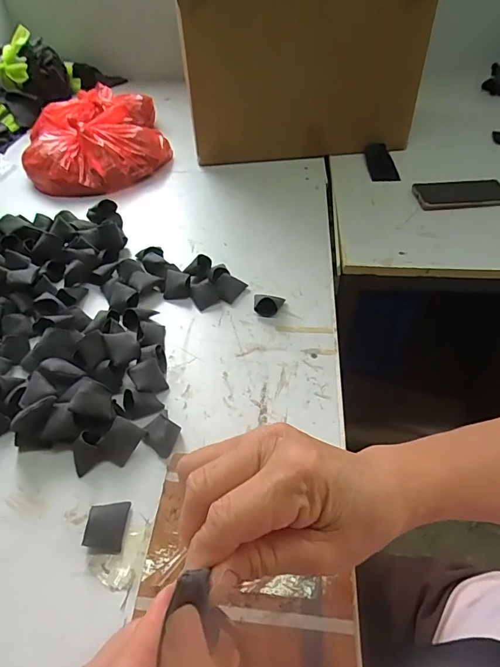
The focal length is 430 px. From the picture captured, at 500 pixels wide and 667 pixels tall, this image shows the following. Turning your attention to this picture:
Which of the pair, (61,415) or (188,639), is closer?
(188,639)

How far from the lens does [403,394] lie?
119.6 cm

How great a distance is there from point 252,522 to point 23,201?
902mm

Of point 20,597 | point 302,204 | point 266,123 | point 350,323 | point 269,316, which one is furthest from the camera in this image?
point 266,123

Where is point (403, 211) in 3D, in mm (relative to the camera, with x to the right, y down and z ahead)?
(275, -217, 766)

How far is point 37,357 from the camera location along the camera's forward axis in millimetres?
515

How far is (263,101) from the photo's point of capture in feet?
4.211

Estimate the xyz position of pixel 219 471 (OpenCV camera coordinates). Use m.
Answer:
(-0.014, 0.061, 0.190)

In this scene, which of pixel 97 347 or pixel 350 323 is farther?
pixel 350 323

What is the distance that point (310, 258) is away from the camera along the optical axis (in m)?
0.713

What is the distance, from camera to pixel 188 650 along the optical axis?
0.520 ft

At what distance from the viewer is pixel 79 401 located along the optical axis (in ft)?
1.476

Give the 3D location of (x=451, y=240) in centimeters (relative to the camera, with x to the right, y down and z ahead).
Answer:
(34.2, -15.8, 73.0)

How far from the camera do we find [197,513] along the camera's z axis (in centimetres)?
18.6

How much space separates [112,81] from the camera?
4.120 feet

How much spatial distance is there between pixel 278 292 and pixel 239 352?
0.418 feet

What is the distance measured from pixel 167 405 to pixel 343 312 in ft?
2.230

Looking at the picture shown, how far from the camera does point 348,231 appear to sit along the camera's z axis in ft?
2.353

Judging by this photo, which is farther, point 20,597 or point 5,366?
point 5,366

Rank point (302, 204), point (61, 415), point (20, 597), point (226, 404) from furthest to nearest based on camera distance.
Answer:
point (302, 204)
point (226, 404)
point (61, 415)
point (20, 597)

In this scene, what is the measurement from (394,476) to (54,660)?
12.67 inches

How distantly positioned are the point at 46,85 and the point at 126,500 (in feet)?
3.540

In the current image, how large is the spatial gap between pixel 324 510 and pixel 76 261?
0.563 meters
